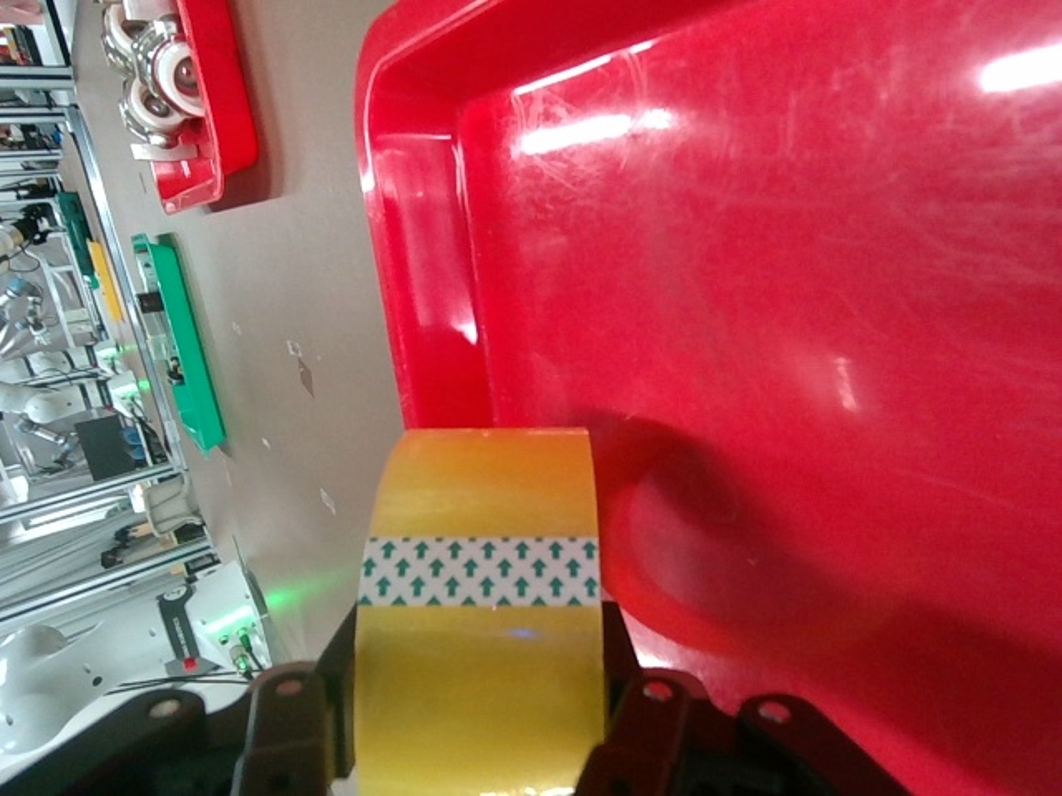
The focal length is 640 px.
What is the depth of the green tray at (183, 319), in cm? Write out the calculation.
Actual size ≈ 29.7 cm
Edges: (154, 244), (208, 449)
Size in pixels = sqrt((208 - 154)^2 + (449 - 244)^2) = 212 px
Distance = focal length * actual size / size in pixels = 640 * 29.7 / 212 = 89.7 cm
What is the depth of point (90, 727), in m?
0.104
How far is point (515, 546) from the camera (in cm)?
13.7
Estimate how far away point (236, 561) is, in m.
1.185
